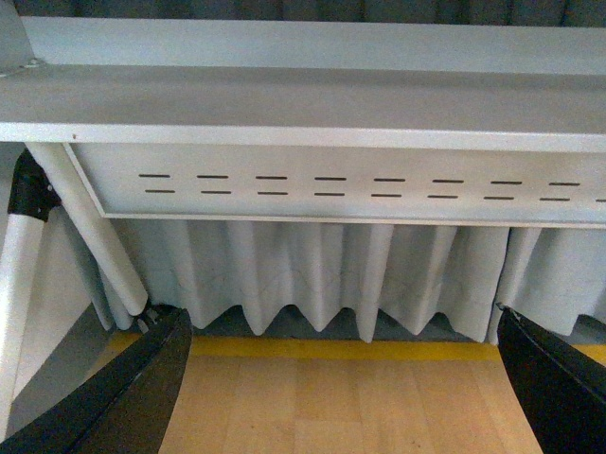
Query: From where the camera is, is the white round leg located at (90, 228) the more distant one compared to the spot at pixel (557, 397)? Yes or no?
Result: yes
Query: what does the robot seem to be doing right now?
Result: looking under a white table, holding nothing
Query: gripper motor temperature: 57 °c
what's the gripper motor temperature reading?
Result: the gripper motor is at 57 °c.
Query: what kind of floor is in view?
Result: light brown, wood-look floor
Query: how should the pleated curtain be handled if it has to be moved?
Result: pinch the fabric gently and slide it aside without yanking it.
